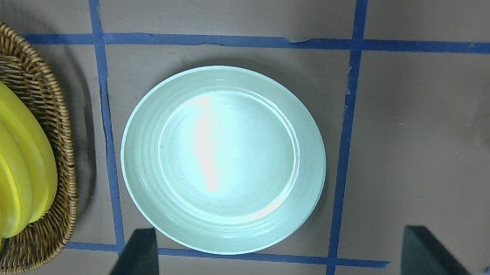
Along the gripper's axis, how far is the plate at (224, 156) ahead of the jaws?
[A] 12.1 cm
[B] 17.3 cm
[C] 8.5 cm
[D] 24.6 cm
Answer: D
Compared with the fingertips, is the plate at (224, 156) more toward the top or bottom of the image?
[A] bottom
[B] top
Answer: B
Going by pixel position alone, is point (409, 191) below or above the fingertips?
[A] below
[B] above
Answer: B
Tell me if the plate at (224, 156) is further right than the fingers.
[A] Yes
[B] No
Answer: B
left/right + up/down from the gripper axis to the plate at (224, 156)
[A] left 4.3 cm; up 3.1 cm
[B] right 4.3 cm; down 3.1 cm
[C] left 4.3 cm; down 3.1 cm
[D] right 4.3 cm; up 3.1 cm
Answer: C
